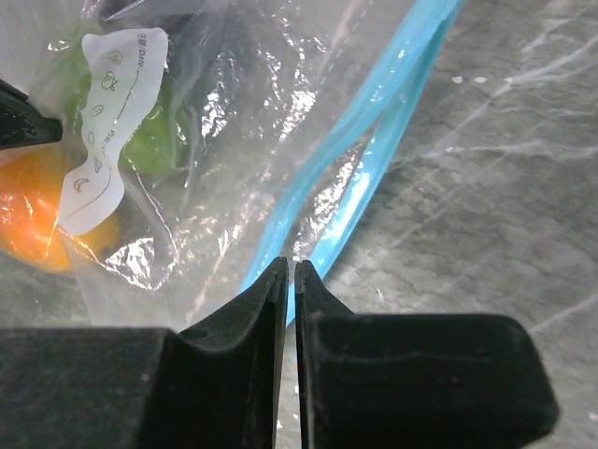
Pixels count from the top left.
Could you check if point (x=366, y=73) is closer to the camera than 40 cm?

yes

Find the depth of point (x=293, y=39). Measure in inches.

8.3 in

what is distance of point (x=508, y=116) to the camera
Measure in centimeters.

18.1 cm

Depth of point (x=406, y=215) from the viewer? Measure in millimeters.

199 mm

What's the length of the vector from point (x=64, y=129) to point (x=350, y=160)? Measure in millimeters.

164 mm

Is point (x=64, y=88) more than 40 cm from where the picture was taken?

no

